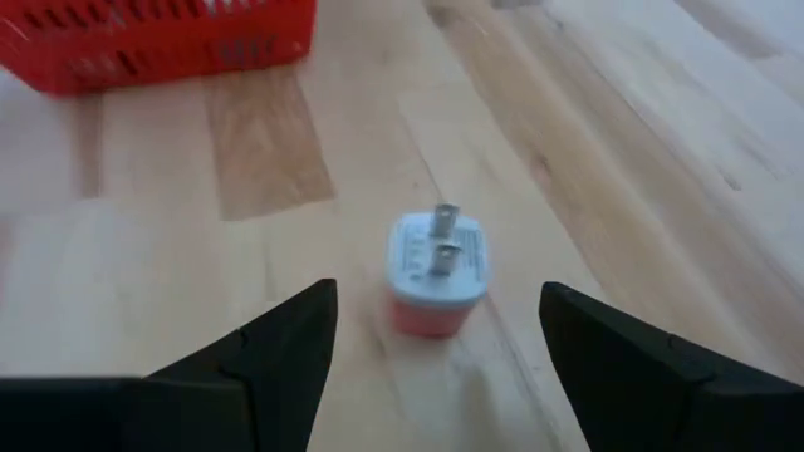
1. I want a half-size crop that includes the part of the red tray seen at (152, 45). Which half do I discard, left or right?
Right
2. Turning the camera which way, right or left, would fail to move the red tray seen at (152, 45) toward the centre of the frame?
Right
